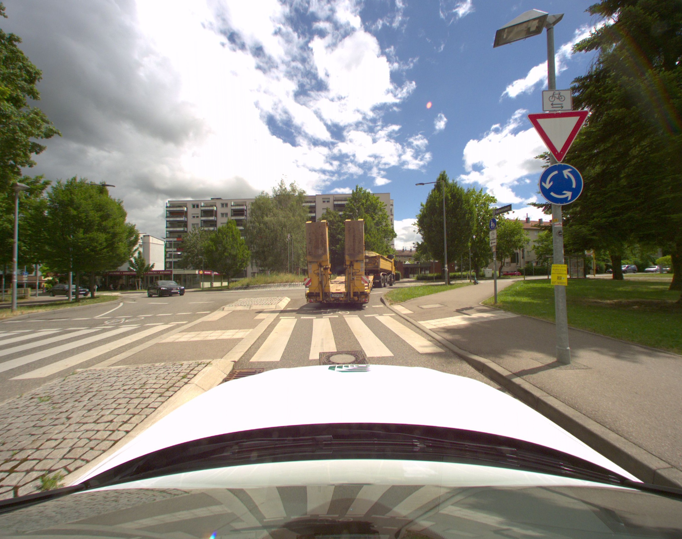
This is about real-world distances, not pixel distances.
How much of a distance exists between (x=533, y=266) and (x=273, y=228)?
59163mm

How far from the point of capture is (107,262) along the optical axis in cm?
1658

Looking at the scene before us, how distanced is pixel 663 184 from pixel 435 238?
1478 centimetres

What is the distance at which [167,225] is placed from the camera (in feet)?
234

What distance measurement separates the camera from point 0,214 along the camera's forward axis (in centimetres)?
1468

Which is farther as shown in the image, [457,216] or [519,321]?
[457,216]

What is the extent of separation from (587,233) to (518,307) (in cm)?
289

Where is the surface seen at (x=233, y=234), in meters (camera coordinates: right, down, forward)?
(-16.73, -4.94, 38.02)

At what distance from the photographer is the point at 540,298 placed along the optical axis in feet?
33.8

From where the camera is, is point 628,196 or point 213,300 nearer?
point 628,196

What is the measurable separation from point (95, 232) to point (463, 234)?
26.1m

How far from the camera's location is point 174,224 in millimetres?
72162

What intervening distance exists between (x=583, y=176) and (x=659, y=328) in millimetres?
4094

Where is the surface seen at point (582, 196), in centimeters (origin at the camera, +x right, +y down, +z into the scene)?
(826, -246, 892)

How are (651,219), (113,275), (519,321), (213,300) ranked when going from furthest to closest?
(113,275), (213,300), (651,219), (519,321)

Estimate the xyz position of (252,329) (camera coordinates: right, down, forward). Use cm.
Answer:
(-242, 156, 661)

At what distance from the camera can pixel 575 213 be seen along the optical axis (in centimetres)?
880

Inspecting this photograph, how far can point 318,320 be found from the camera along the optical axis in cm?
790

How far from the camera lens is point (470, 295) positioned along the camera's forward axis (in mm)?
12125

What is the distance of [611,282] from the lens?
64.8 ft

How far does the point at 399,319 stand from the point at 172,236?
82.3 m

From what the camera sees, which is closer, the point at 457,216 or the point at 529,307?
the point at 529,307

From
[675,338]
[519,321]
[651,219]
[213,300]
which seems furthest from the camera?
[213,300]
